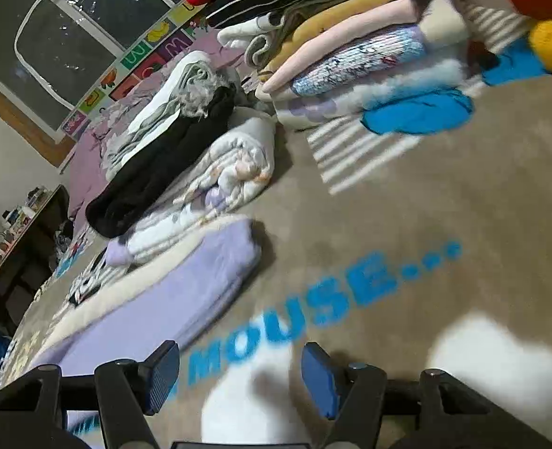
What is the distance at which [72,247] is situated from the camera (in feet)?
3.36

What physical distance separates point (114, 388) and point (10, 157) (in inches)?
90.39

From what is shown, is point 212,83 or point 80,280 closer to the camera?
point 212,83

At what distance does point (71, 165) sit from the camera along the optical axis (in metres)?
1.74

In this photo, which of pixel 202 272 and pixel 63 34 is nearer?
pixel 202 272

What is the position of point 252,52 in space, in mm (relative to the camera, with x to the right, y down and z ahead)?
(-18, -161, 301)

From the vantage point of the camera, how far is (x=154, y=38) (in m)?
1.47

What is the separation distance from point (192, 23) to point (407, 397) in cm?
176.9

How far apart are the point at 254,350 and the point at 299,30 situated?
0.26 m

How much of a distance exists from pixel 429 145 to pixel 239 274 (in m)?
0.16

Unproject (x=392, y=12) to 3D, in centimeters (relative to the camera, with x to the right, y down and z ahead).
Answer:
(9.2, -16.3, 22.4)

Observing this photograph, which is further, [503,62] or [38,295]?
[38,295]

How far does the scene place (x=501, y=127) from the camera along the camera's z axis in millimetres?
183

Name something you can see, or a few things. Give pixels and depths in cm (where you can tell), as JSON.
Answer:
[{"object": "bare blanket", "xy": [456, 192], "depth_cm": 17.6}, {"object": "window", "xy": [55, 31]}]

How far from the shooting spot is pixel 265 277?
236 millimetres

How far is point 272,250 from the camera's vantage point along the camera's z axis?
0.25 m

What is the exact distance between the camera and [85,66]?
4.963ft

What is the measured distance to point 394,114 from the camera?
267 millimetres
